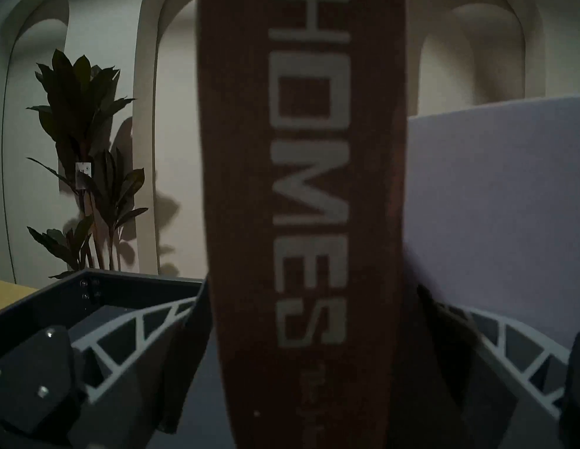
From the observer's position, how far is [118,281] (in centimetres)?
40.5

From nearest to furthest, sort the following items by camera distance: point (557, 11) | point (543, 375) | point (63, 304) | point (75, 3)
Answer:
point (543, 375) → point (63, 304) → point (557, 11) → point (75, 3)

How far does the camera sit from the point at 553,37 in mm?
1080

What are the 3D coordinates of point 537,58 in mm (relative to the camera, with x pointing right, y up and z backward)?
(1291, 885, -1169)

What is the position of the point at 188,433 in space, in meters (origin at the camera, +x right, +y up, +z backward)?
(-0.087, -0.174, -0.222)

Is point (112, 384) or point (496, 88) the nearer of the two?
point (112, 384)

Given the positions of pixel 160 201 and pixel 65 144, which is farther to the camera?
pixel 160 201

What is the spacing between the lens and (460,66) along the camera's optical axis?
4.439 feet

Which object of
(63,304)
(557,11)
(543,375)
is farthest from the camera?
(557,11)

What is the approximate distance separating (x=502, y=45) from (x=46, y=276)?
3.203m

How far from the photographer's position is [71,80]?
1084 millimetres

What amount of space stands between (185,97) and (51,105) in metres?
0.659

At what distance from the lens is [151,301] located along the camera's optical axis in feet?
1.324

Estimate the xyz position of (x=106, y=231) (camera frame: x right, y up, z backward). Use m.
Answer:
(-0.965, -0.041, -1.479)

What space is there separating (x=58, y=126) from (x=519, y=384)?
5.371ft

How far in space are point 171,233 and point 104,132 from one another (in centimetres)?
64.0

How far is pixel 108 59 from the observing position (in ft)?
4.389

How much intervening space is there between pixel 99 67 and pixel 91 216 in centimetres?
76.9

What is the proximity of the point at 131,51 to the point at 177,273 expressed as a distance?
122.5 cm

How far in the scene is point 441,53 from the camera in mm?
1353

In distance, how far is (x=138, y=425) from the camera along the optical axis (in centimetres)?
6.7

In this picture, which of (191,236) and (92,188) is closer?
(92,188)

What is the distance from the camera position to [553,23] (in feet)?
3.485
